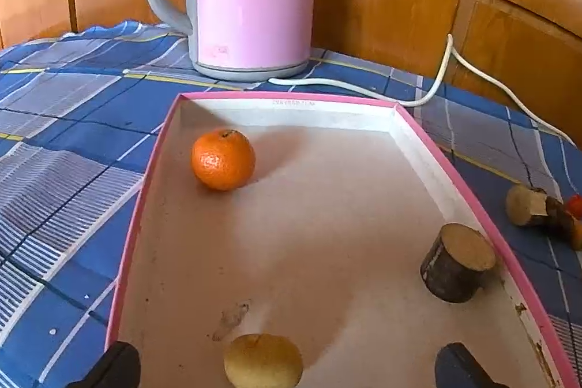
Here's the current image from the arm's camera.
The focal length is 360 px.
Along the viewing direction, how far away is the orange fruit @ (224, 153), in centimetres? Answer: Approximately 19.8 cm
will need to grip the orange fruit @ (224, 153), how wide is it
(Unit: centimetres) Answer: Approximately 3.8 cm
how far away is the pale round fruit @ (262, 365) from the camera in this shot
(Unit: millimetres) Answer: Approximately 119 mm
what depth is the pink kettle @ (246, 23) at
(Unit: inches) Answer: Approximately 12.4 in
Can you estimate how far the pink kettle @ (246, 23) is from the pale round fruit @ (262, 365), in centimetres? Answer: Approximately 33.2 cm
